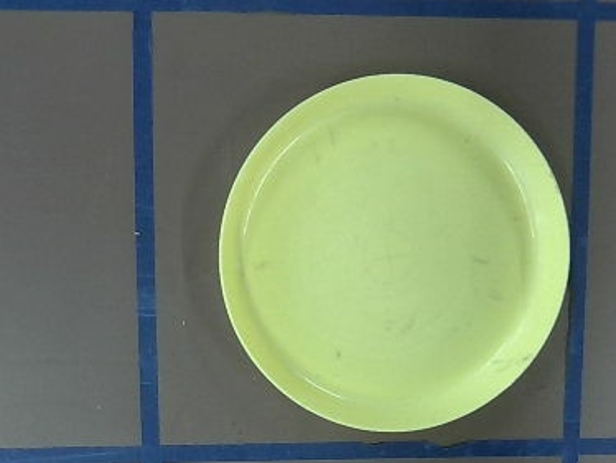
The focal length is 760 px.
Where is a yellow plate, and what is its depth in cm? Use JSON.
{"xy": [392, 234], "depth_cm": 41.4}
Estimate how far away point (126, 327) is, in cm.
41.3
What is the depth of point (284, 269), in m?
0.41
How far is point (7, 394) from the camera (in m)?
0.41
